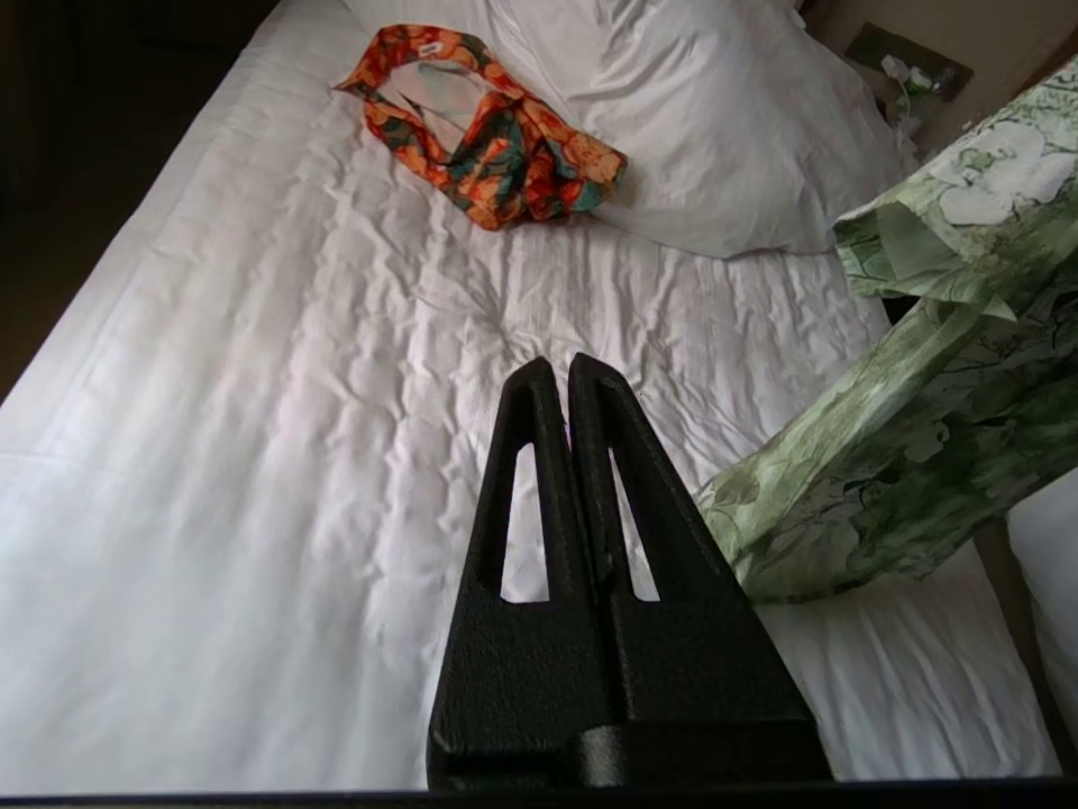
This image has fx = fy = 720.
### Is there an orange patterned garment in view?
Yes.

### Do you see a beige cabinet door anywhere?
No.

